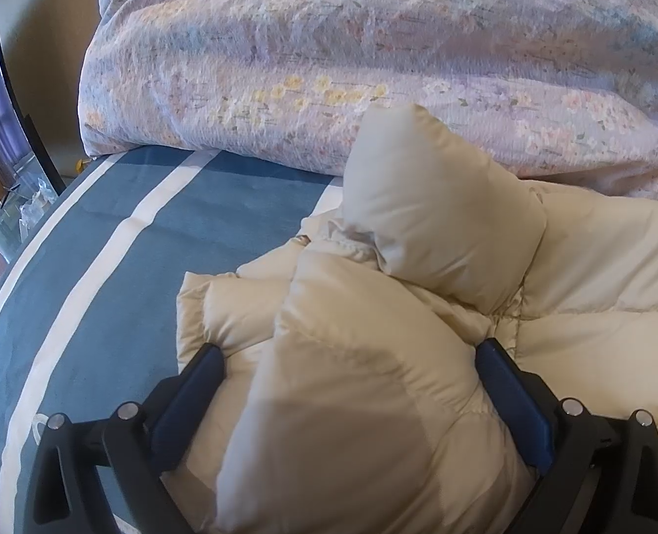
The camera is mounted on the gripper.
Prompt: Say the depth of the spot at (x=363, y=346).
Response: 8.1 centimeters.

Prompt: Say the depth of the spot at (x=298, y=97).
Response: 15.7 centimeters.

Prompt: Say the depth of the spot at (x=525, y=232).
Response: 9.4 centimeters.

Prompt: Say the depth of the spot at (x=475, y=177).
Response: 8.5 centimeters.

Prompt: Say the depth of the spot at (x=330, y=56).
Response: 14.4 centimeters.

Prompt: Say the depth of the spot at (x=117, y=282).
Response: 14.9 centimeters.

